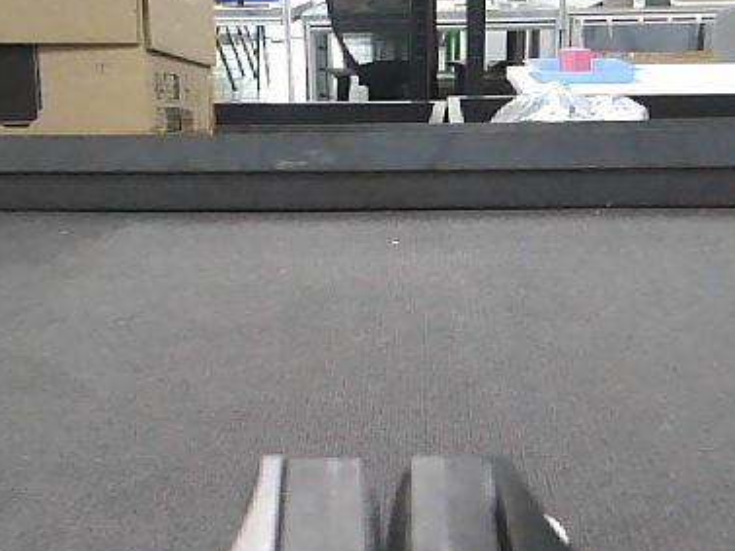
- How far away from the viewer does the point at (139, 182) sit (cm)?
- Roughly 97.4 centimetres.
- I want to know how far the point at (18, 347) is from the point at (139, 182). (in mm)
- About 367 millimetres.
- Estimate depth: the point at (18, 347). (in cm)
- Looks like 63.5 centimetres.
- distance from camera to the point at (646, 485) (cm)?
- Looks like 45.3 centimetres.
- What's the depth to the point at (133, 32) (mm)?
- The depth is 953 millimetres.
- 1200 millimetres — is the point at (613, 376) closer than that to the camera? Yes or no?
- Yes
